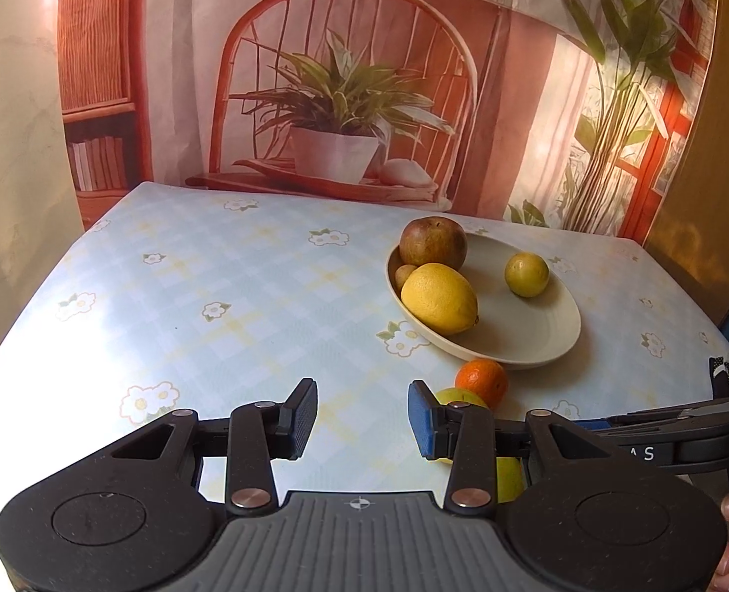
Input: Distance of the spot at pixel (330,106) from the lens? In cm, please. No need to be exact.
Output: 52 cm
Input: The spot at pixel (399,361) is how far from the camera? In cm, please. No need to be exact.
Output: 29 cm
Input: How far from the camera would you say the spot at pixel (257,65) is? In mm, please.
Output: 471 mm
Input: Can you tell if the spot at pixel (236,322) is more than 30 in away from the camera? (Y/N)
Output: N
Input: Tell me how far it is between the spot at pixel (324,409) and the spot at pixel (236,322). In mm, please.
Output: 109 mm
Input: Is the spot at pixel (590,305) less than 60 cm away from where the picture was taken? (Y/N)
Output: Y
